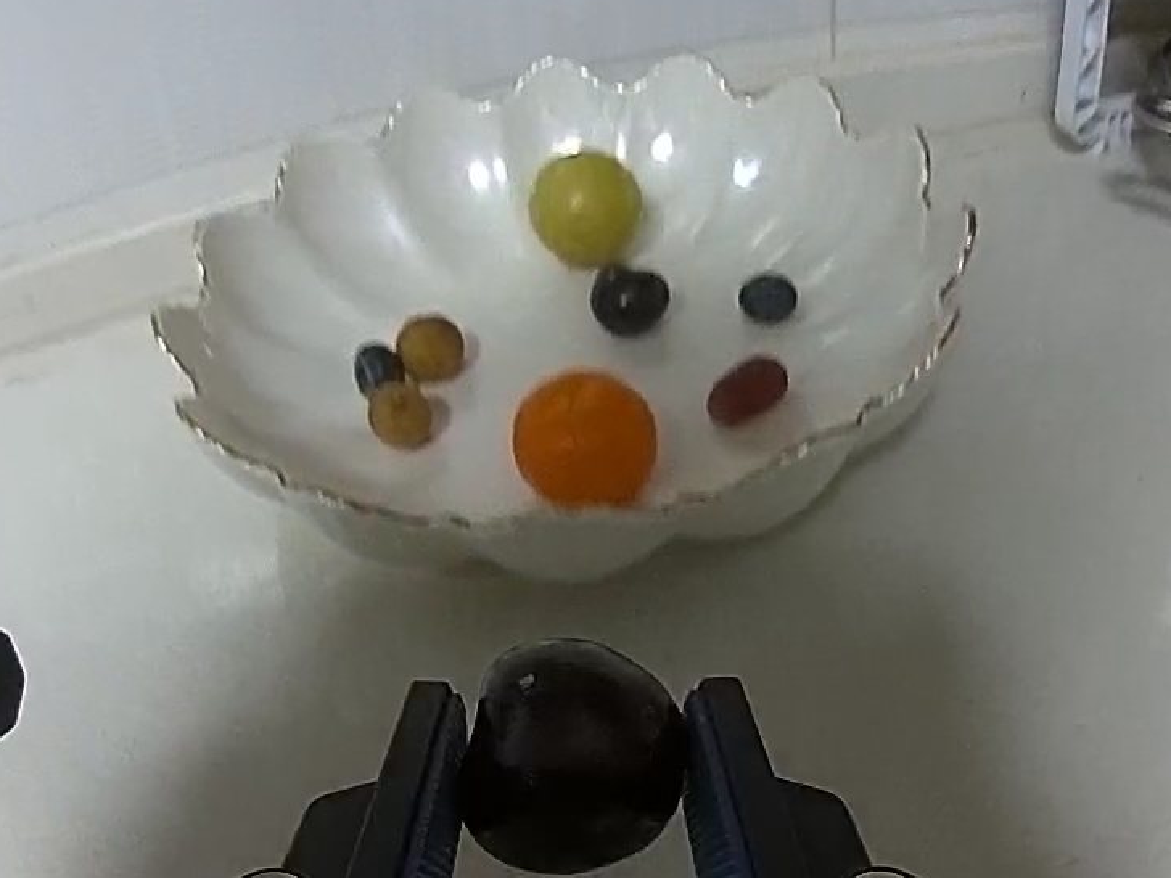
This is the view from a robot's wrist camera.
Query: Cutting away the image from the top down, is the dark round plum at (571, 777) gone before the green fruit at (579, 195)?
Result: no
Query: Suppose a depth sensor read the green fruit at (579, 195) as exactly as far away as the dark round plum, and the reading for the dark round plum was accurate. Was the reading for the green fruit at (579, 195) too high or too low?
Result: too low
Query: If a hook dragged the white scalloped bowl at (375, 232) horizontally until it reached the nearer side edge of the picture, would it move left or right?
Result: left
Query: Is the white scalloped bowl at (375, 232) closer to the image's left edge than to its right edge?
Result: yes
